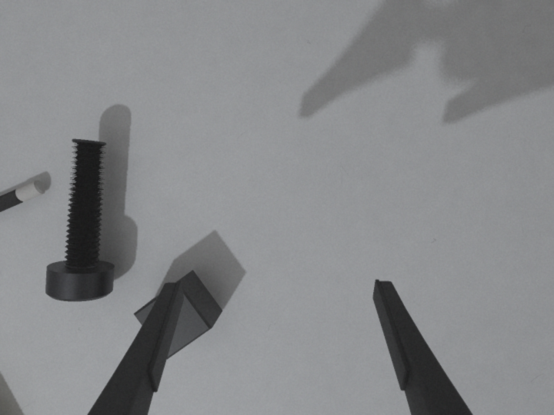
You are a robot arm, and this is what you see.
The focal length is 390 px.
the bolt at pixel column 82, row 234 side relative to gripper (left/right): left
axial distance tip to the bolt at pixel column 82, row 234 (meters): 0.06
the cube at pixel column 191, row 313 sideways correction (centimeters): 4 left
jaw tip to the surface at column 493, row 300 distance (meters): 0.13
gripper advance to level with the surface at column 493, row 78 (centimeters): 10
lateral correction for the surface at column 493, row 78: right
